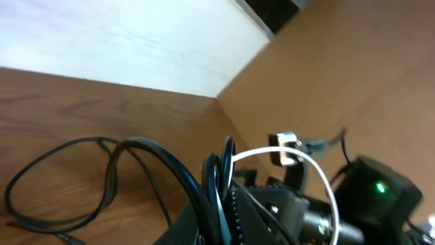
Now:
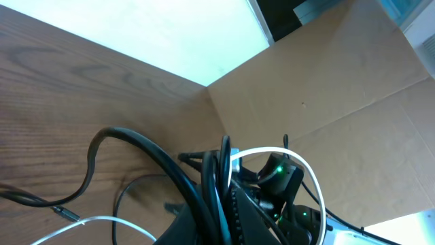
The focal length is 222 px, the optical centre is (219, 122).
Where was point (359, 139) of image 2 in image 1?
[395, 117]
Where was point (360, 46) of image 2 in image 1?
[370, 15]
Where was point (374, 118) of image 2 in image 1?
[408, 90]
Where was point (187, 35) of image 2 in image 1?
[177, 49]
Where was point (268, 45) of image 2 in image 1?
[268, 41]
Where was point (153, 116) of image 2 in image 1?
[157, 141]
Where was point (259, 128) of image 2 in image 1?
[278, 129]
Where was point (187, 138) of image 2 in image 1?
[200, 156]
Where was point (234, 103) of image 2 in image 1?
[247, 108]
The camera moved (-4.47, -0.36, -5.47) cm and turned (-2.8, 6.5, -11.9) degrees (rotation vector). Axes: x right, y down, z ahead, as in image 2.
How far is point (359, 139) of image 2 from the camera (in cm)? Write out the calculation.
Match in image 1: (395, 117)
Lens distortion: small
Without the rotation = (395, 117) rotated by (2.8, -6.5, 11.9) degrees = (356, 138)
Shift in x = 356 − 359 = -3 px, too small to triangulate
Depth by eye ≈ 83.5 cm
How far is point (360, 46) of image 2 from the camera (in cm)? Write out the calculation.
Match in image 1: (370, 15)
Lens distortion: small
Without the rotation = (370, 15) rotated by (2.8, -6.5, 11.9) degrees = (357, 39)
Shift in y = 39 − 46 = -7 px, too small to triangulate
Depth by eye ≈ 83.3 cm
